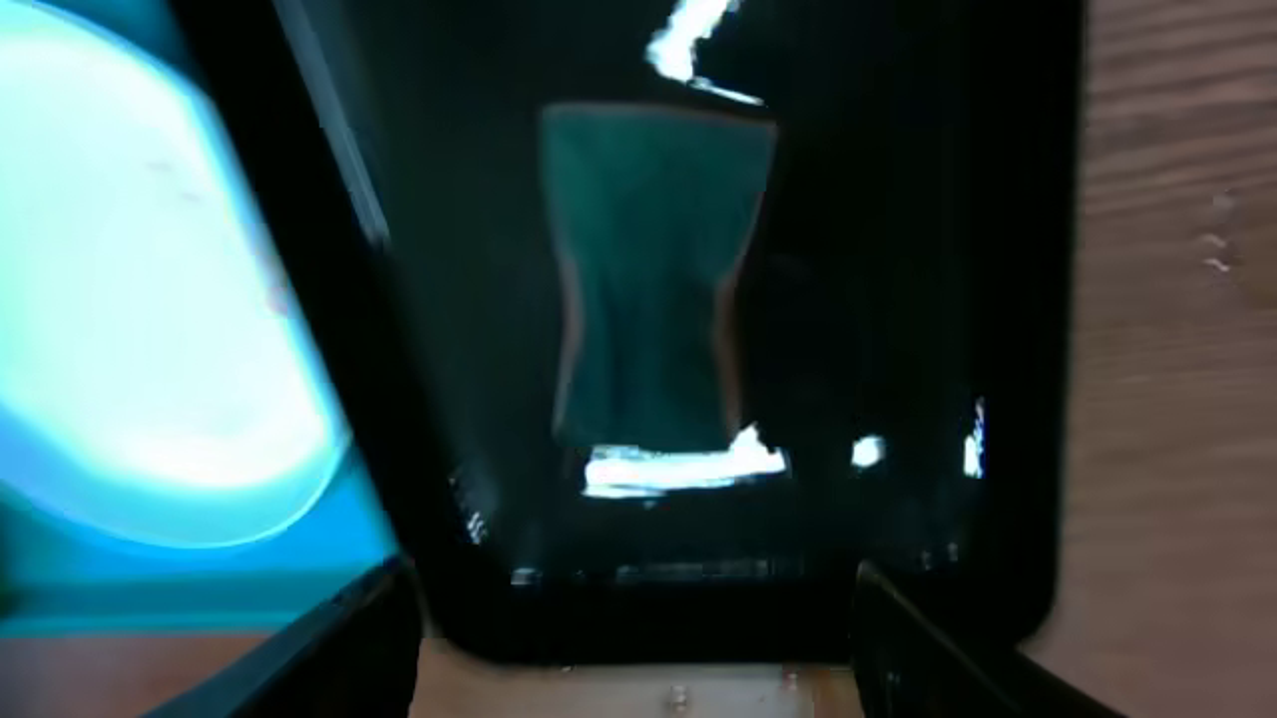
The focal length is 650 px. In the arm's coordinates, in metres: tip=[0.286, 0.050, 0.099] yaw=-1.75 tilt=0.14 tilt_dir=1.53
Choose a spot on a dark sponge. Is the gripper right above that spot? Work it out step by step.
Dark sponge: pixel (649, 300)
Where the gripper would land: (682, 325)
Gap right in the picture: about -0.009 m
Gap up in the picture: about 0.007 m
Picture right, in the arm's axes = (cos(yaw), sin(yaw)) = (cos(-1.75), sin(-1.75)) = (-0.178, -0.984)
Picture up, in the arm's axes = (-sin(yaw), cos(yaw)) = (0.984, -0.178)
Move = gap right * picture right + gap up * picture up = -0.009 * (-0.178, -0.984) + 0.007 * (0.984, -0.178) = (0.008, 0.008) m
New position = tip + move = (0.286, 0.050) + (0.008, 0.008) = (0.294, 0.058) m
Distance to move = sqrt(0.008^2 + 0.008^2) = 0.011 m
Lined up (within 0.02 m)? 0.011 < 0.02, so yes
